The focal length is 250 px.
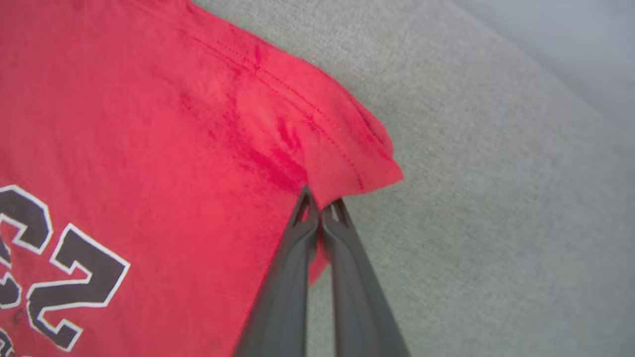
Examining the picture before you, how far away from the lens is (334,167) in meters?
0.13

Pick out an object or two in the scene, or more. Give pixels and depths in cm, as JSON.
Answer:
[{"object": "garment", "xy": [149, 129], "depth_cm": 13.5}, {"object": "cushion", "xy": [489, 158], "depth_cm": 14.9}]

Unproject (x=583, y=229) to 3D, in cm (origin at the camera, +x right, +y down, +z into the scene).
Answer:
(18.5, 3.7, 15.6)

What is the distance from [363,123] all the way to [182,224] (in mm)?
119

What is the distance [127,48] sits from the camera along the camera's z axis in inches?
5.14

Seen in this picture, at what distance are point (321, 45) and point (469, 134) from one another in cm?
10.4

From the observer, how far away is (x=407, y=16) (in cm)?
14.2

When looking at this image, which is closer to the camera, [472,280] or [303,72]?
[303,72]

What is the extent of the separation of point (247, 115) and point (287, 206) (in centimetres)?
5.6

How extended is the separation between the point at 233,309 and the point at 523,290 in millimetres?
192

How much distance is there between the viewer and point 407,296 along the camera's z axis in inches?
5.98

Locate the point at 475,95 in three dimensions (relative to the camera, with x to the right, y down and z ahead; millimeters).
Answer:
(99, -50, 147)

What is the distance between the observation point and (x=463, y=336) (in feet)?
0.52

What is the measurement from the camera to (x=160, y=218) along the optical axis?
0.460 feet

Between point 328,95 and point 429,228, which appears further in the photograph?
point 429,228

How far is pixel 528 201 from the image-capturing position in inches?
6.02

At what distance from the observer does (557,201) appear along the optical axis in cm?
15.4
